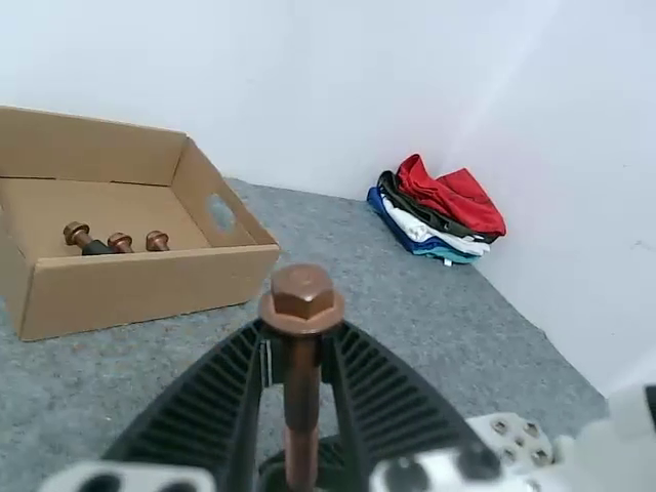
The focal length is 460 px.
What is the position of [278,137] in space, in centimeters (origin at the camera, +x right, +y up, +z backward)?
(-6.3, 14.4, -61.1)

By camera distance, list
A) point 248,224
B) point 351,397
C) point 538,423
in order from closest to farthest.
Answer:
point 351,397, point 248,224, point 538,423

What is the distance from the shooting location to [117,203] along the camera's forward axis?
45.0cm

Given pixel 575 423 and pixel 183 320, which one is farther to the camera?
pixel 575 423

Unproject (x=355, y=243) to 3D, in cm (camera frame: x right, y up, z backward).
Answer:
(4.0, 0.4, -63.6)

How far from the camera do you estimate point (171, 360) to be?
0.337 meters

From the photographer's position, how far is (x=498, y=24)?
673mm

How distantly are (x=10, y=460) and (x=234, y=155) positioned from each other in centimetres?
42.7

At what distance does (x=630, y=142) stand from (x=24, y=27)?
2.287 ft

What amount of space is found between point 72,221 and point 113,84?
0.160 meters

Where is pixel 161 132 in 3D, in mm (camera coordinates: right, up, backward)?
(-168, 116, -472)

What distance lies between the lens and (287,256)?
0.524 m

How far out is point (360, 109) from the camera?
25.58 inches

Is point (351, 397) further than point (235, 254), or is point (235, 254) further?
point (235, 254)

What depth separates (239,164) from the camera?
1.995 ft

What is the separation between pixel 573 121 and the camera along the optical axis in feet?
2.176

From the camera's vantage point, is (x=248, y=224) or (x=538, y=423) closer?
(x=248, y=224)

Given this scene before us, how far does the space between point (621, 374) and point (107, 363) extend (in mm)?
631

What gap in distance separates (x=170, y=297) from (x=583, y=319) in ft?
1.877

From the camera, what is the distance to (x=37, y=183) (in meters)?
0.415

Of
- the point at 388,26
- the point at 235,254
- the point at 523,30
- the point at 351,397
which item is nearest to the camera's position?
the point at 351,397

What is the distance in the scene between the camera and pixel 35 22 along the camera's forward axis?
0.405 meters

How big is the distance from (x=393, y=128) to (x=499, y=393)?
0.402 meters
